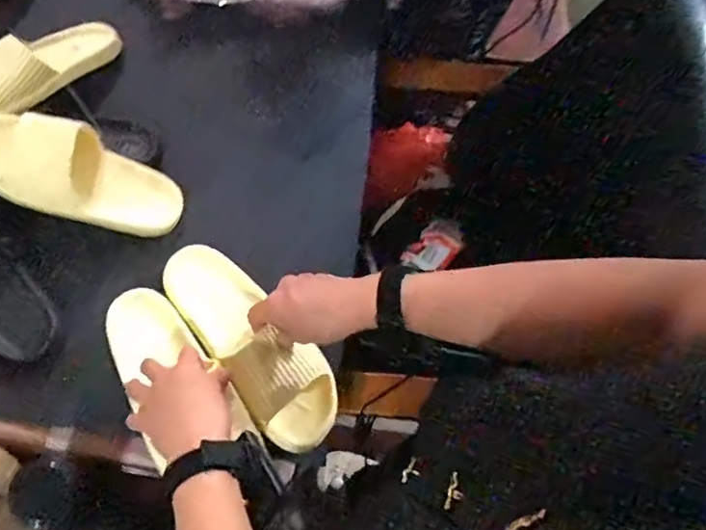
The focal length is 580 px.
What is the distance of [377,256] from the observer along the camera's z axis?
3.307 feet

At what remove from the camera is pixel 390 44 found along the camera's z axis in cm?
103.1

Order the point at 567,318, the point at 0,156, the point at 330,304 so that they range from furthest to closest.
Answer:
the point at 0,156
the point at 330,304
the point at 567,318

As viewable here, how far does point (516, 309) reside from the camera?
48.1 cm

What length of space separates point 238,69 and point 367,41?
8.30 inches

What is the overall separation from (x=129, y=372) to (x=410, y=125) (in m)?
0.706

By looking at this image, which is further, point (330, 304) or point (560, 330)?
point (330, 304)

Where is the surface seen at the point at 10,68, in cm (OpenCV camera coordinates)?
(-43.1, -24.9, 66.7)

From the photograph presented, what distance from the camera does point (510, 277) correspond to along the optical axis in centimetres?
50.1

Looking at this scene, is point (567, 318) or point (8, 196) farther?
point (8, 196)

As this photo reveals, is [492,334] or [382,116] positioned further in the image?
[382,116]

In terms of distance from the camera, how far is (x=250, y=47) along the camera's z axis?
0.898m

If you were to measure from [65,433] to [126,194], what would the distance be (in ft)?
0.950

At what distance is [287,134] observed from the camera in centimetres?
104.9

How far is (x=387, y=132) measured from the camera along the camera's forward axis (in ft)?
3.673

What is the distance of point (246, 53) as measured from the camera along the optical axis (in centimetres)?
90.6

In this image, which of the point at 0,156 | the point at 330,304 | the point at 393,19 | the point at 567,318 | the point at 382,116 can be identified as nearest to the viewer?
the point at 567,318

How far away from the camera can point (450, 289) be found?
1.685ft

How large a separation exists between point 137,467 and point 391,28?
0.777 meters

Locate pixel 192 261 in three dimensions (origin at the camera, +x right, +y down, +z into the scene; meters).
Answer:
(-0.191, -0.004, 0.666)

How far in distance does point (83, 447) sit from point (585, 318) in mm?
525

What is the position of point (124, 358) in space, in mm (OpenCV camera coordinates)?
(-274, 113, 659)

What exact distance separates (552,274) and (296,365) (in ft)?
0.884
